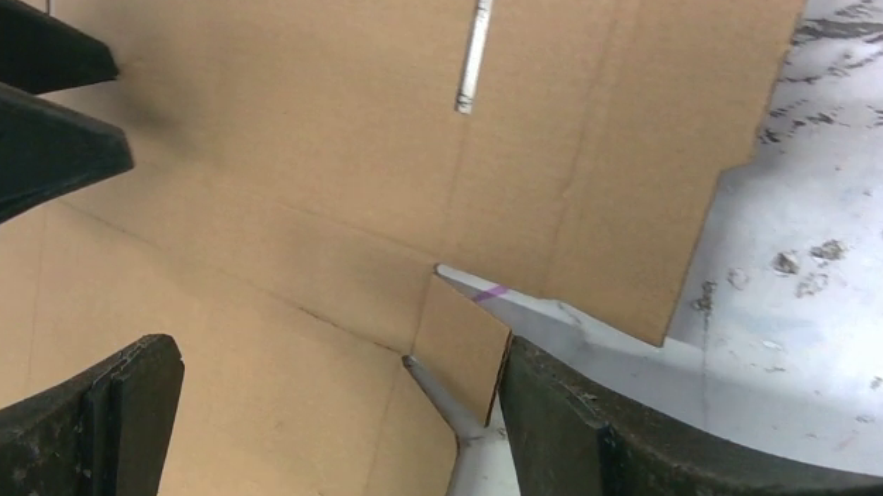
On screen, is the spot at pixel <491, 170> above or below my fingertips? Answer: Above.
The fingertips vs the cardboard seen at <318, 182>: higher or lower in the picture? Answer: Lower.
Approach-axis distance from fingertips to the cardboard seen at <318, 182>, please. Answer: 2.4 inches.
